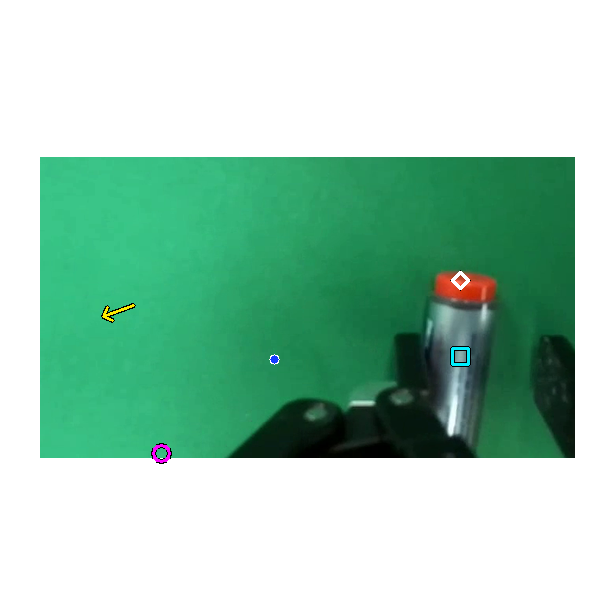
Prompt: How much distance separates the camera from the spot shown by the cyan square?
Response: 158 mm

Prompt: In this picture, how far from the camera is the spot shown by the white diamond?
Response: 156 mm

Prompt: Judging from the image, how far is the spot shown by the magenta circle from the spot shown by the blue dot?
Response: 45 mm

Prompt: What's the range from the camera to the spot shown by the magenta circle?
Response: 180 mm

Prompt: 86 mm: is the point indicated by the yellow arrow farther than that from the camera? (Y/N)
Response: Y

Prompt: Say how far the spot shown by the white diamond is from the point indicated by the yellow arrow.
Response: 101 mm

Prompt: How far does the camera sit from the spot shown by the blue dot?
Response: 172 mm

